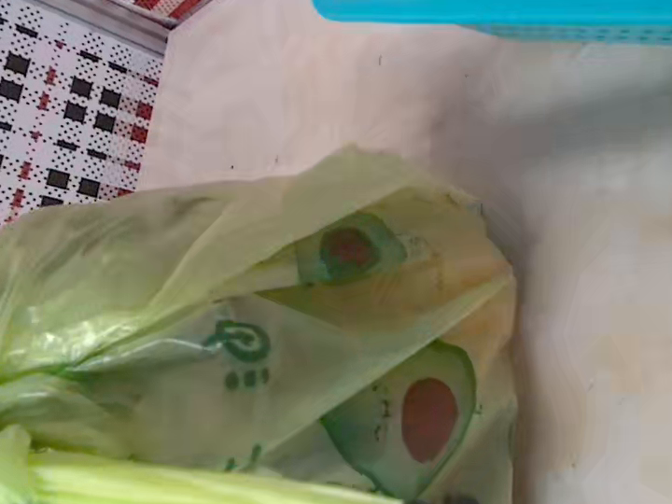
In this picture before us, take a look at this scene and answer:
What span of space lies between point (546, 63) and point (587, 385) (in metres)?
0.153

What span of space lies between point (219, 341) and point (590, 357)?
0.506 ft

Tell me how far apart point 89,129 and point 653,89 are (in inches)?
28.42

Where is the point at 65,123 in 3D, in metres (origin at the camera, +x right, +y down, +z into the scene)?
(-0.317, -0.148, 0.809)

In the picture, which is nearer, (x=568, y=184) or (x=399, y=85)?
(x=568, y=184)

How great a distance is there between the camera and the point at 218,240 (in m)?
0.215

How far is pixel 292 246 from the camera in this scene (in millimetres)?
232

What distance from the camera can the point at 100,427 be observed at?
18.7cm

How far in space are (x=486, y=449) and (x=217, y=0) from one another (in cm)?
59.1

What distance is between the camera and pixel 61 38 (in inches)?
31.85

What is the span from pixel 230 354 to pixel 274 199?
0.058 m

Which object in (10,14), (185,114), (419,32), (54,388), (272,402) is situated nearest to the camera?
(54,388)

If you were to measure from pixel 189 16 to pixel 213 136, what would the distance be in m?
0.214

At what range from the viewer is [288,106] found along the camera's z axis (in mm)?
523

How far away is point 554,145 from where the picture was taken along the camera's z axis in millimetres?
294

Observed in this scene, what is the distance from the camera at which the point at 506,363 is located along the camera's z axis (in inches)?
11.03

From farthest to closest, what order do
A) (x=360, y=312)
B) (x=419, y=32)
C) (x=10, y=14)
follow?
1. (x=10, y=14)
2. (x=419, y=32)
3. (x=360, y=312)

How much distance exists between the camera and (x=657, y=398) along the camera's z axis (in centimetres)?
23.2

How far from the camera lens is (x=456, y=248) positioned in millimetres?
269

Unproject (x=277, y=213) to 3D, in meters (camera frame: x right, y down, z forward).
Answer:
(-0.019, -0.014, 0.230)

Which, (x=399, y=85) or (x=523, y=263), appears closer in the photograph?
(x=523, y=263)

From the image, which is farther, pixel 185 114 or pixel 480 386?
pixel 185 114

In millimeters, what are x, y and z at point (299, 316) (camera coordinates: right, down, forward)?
(-10, 19, 218)
